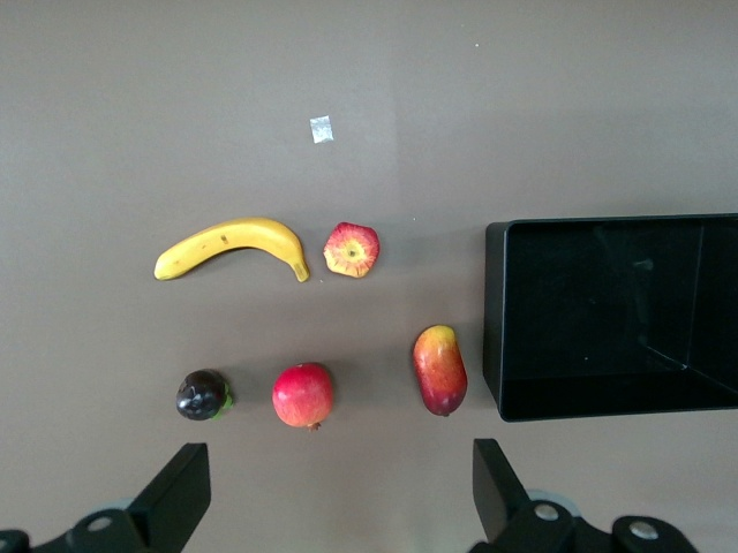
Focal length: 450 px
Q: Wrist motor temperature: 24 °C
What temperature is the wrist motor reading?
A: 24 °C
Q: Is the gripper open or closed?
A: The gripper is open.
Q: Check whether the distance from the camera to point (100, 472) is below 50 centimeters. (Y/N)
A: N
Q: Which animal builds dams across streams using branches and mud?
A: A beaver
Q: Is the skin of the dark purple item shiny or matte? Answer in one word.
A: Shiny
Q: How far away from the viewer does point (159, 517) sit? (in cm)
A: around 11.6 centimeters
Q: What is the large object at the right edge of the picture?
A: It is an empty black box.
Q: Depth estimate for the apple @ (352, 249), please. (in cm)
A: around 52.1 centimeters
